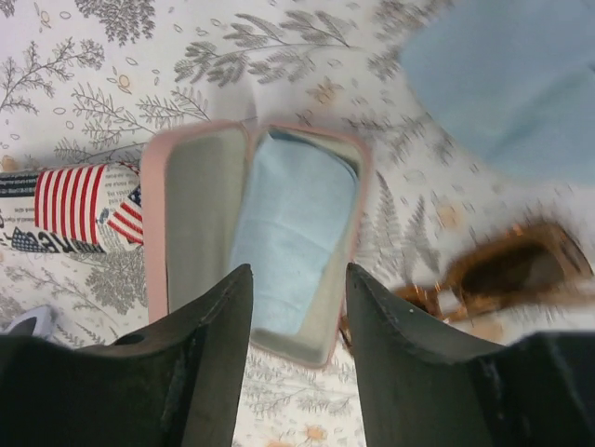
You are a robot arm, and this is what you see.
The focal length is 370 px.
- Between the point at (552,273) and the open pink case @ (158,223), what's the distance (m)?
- 0.198 metres
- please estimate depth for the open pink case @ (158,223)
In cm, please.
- 16.0 centimetres
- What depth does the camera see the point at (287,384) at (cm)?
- 29.7 centimetres
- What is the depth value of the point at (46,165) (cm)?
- 28.0 centimetres
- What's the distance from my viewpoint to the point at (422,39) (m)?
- 0.172 metres
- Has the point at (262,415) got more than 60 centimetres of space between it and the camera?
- No
